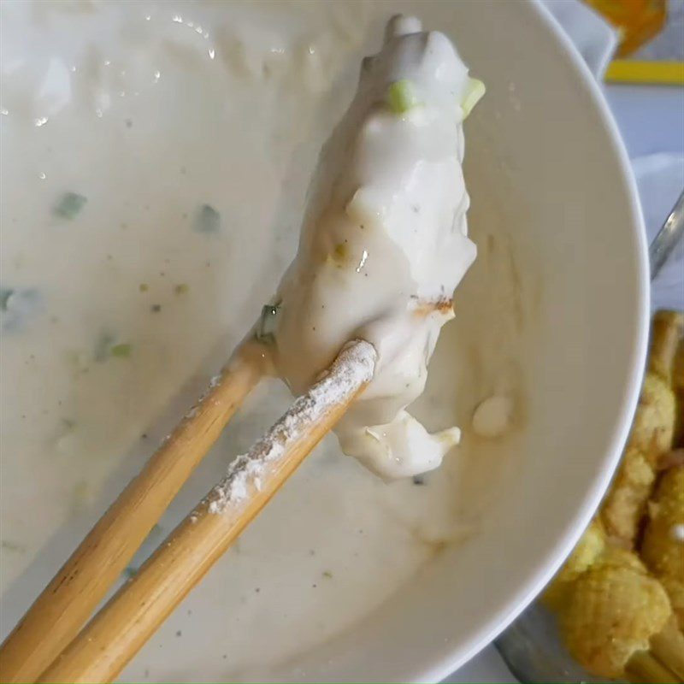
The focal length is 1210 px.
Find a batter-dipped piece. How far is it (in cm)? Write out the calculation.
Location: (386, 245)
Edges: (358, 457), (413, 20)
Span in the image = √((413 − 358)² + (457 − 20)²) = 440 px
Real span ≈ 7.7 cm
Depth = focal length × real span ÷ span in the image = 1210 × 7.7 ÷ 440 = 21.2 cm
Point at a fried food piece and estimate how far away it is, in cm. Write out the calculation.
Location: (645, 433)
Edges: (620, 541), (676, 312)
Span in the image = √((676 − 620)² + (541 − 312)²) = 236 px
Real span ≈ 5.4 cm
Depth = focal length × real span ÷ span in the image = 1210 × 5.4 ÷ 236 = 27.7 cm
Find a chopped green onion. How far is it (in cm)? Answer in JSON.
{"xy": [472, 96], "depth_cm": 21.9}
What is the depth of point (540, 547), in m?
0.219
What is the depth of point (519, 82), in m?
0.247
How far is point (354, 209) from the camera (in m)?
0.205
